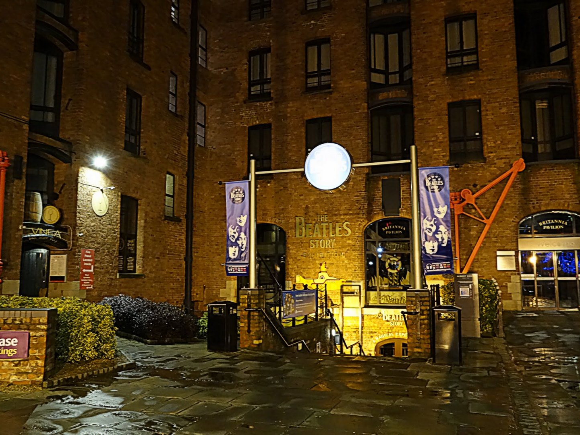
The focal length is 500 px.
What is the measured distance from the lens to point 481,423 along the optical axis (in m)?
5.80

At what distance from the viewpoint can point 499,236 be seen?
17.1 metres

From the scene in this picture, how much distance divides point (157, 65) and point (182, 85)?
1.65m

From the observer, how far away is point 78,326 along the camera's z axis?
351 inches

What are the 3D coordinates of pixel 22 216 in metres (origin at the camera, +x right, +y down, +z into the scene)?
(-6.94, -0.02, 12.98)

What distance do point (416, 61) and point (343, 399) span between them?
49.3ft

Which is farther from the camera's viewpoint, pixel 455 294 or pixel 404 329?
pixel 404 329

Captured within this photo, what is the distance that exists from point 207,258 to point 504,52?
44.7 feet

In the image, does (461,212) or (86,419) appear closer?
(86,419)

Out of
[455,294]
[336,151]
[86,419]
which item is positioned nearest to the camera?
[86,419]

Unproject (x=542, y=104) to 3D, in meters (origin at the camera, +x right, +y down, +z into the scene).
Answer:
(9.02, -4.05, 18.00)

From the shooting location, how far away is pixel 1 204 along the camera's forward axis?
12101mm

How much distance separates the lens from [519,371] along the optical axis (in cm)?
904

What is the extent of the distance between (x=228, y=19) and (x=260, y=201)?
8.14m

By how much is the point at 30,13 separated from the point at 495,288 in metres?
14.4

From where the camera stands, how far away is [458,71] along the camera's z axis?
18.4 meters

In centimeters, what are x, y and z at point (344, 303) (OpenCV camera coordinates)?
(201, 318, 1851)

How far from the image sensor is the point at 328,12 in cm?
2001

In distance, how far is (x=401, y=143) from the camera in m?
19.4

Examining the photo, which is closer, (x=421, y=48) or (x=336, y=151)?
(x=336, y=151)

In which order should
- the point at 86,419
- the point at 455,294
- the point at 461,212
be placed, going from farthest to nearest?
the point at 461,212 > the point at 455,294 > the point at 86,419

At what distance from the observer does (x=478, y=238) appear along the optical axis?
17264 millimetres

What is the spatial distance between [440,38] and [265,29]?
7115mm
